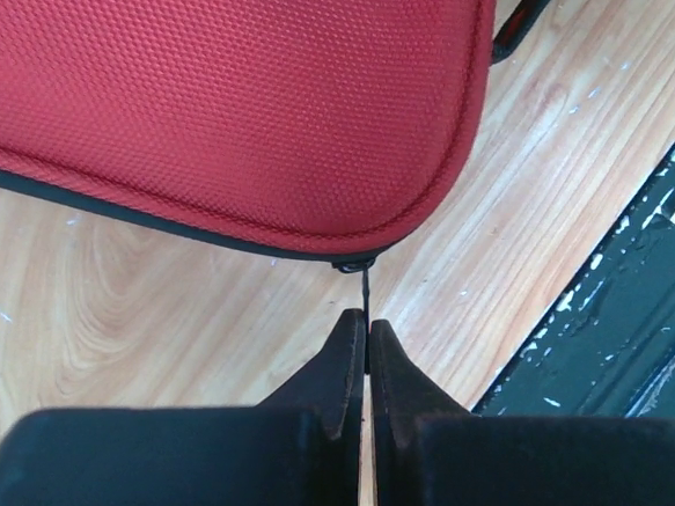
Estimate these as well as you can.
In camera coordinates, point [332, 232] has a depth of 12.1 cm.
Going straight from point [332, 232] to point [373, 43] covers 4.3 cm.
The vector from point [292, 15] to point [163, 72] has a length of 3.1 cm.
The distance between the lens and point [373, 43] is 11.0 cm.
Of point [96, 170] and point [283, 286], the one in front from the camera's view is point [96, 170].
